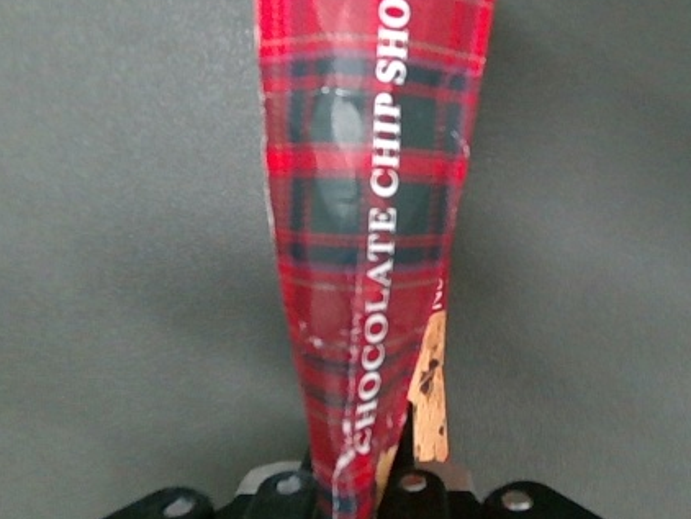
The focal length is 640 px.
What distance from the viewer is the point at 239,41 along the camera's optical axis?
18.2 cm

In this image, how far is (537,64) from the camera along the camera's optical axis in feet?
0.600

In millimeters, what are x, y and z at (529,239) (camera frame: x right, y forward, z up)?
(57, 192, 6)

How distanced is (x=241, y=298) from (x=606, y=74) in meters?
0.130

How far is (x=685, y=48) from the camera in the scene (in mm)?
182

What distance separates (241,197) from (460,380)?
0.087 metres

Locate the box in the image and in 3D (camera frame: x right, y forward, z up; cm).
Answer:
[379, 133], at (0.5, 8.3, 1.7)

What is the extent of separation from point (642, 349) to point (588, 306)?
0.078 ft

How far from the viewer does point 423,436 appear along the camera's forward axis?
0.498 ft

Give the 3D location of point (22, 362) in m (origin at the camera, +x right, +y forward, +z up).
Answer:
(-0.094, 0.197, -0.030)

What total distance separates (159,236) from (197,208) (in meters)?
0.014

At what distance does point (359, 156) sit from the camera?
84 mm

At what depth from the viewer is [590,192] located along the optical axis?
0.189m

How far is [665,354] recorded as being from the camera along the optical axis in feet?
0.650

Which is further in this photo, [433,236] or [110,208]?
[110,208]

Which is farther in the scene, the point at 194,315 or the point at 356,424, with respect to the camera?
the point at 194,315

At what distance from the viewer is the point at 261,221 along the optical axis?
191 mm
